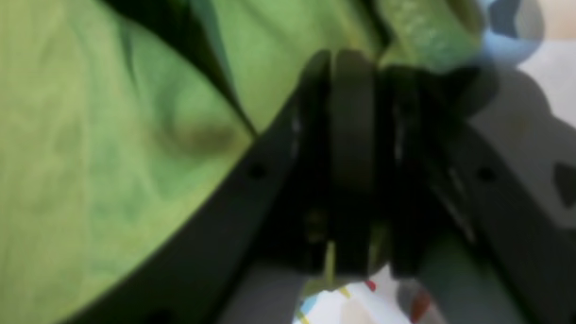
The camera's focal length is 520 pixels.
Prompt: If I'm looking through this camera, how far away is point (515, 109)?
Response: Looks like 0.085 m.

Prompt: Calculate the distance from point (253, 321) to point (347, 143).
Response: About 0.033 m apart.

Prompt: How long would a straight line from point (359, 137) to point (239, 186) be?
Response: Around 0.022 m.

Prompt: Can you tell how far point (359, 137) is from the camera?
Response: Around 0.088 m.

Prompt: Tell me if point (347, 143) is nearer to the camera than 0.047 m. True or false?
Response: false

